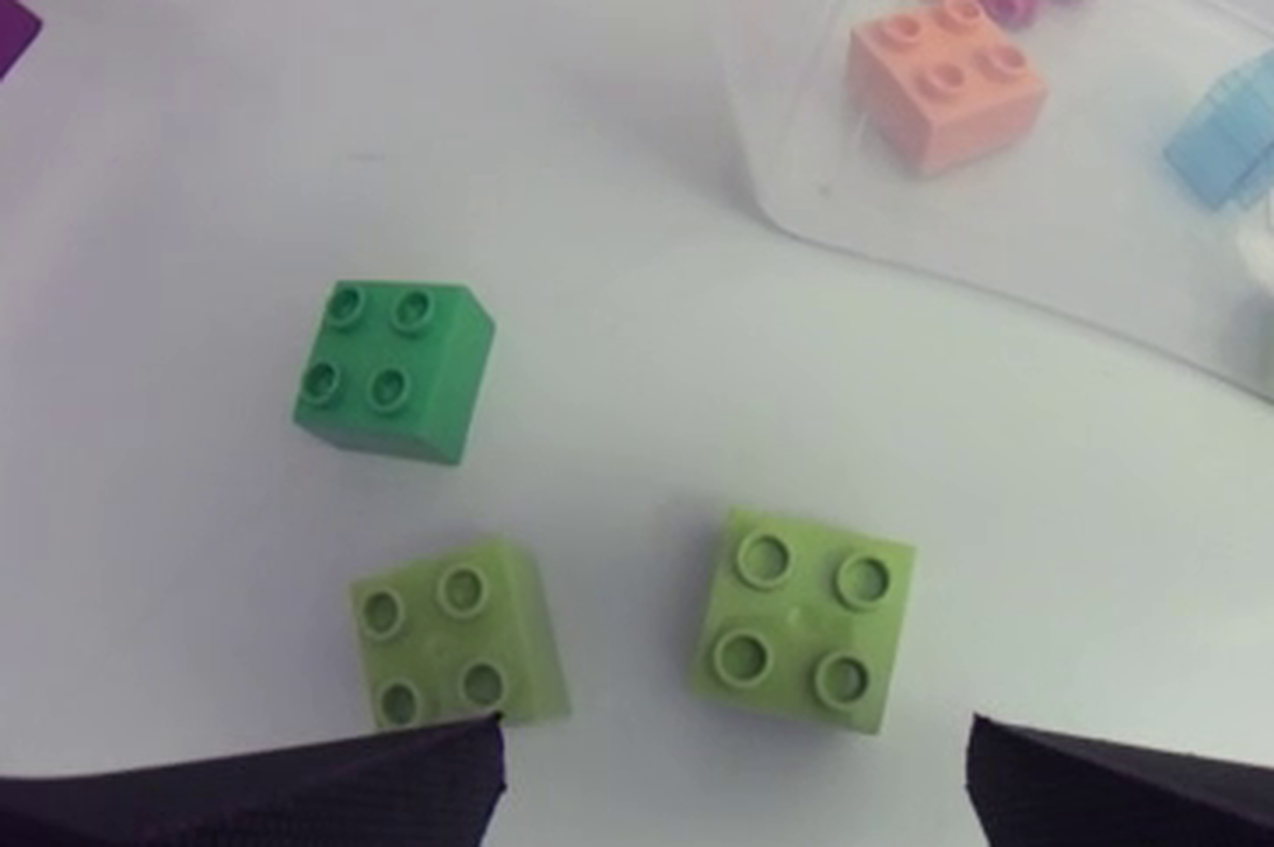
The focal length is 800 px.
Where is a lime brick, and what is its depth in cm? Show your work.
Position in the image: (806, 617)
Edge pixels: (709, 598), (897, 641)
Size in pixels = √((897 - 709)² + (641 - 598)²) = 193 px
Actual size ≈ 3.1 cm
Distance from the camera = focal length × actual size / size in pixels = 800 × 3.1 / 193 = 12.8 cm
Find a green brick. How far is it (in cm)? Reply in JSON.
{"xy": [397, 362], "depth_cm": 13.8}
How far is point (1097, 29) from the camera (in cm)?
17.0
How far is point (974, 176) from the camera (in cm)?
16.0
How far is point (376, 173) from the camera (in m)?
0.169
